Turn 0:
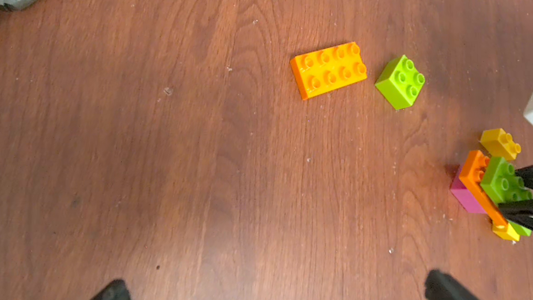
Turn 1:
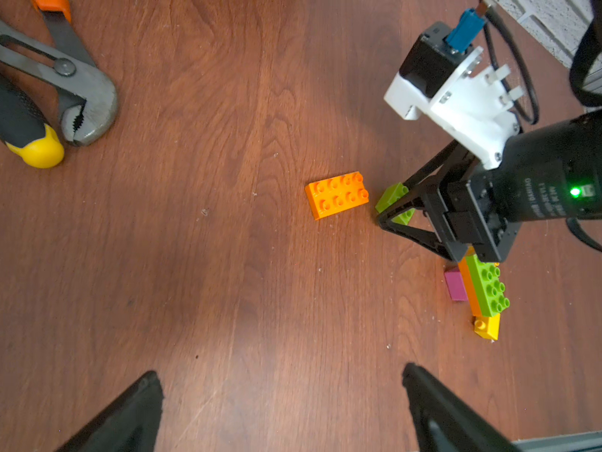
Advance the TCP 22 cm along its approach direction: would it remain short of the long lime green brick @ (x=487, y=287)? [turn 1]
No.
